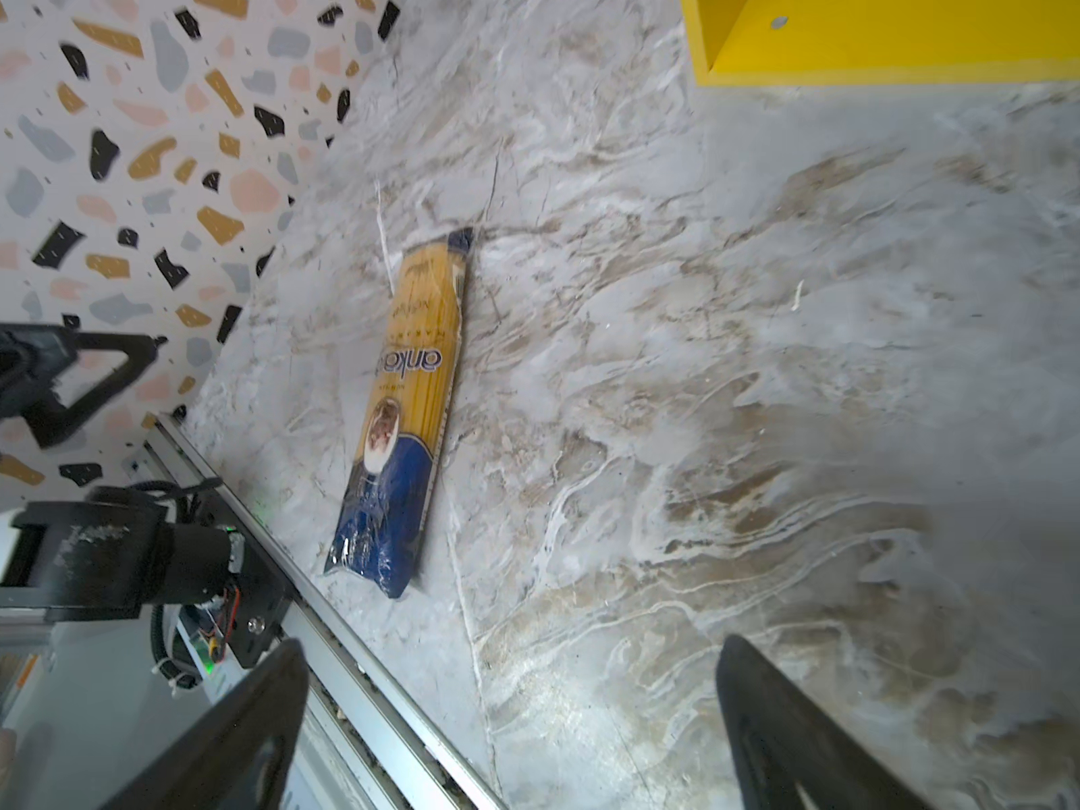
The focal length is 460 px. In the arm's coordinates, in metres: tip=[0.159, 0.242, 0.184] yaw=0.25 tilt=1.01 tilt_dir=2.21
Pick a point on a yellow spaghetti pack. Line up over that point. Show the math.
Yellow spaghetti pack: pixel (389, 484)
Going straight down, the gripper lands at: (684, 638)
Error right in the picture: about -0.181 m
Error up in the picture: about 0.092 m
Picture right, in the arm's axes = (cos(yaw), sin(yaw)) = (cos(0.25), sin(0.25)) = (0.969, 0.247)
Picture up, in the arm's axes = (-sin(yaw), cos(yaw)) = (-0.247, 0.969)
Move = error right * picture right + error up * picture up = -0.181 * (0.969, 0.247) + 0.092 * (-0.247, 0.969) = (-0.198, 0.044) m
Target = tip + move = (0.159, 0.242) + (-0.198, 0.044) = (-0.039, 0.286) m
Length of the move = sqrt((-0.198)^2 + 0.044^2) = 0.203 m
Lined up before moving (within 0.02 m)? 0.203 >= 0.02, so no
